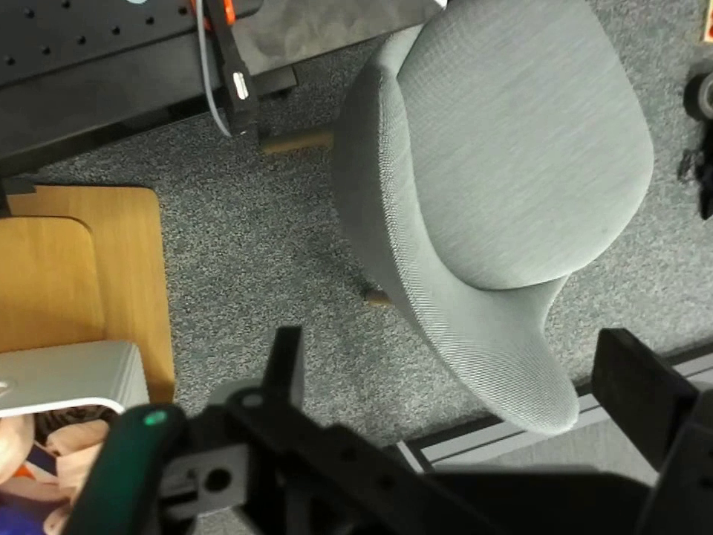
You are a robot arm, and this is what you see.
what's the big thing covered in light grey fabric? an upholstered chair
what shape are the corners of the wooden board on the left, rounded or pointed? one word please rounded
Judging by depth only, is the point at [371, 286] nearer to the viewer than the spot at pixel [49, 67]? No
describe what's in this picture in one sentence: a grey upholstered chair stands on speckled grey carpet, seen from above, with a dark metal table at the top left, a wooden board and a bin of odds and ends on the left, and black gripper parts along the bottom.
